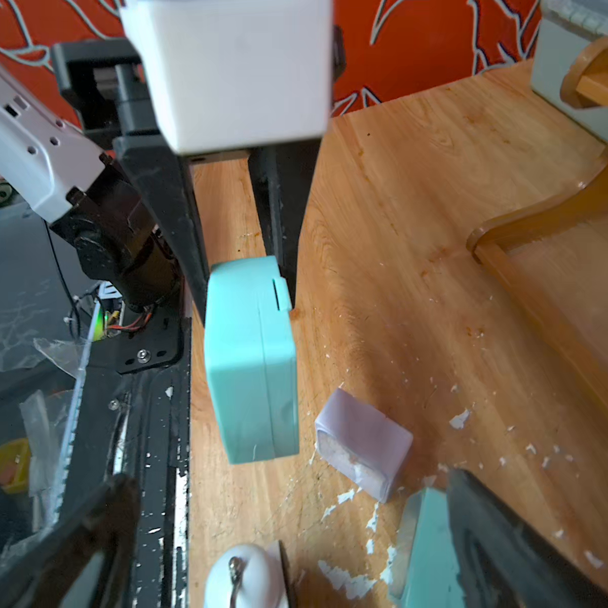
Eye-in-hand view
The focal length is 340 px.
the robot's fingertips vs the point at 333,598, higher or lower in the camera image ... higher
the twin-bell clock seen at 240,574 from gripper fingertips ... 103mm
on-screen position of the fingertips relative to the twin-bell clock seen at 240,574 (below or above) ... above
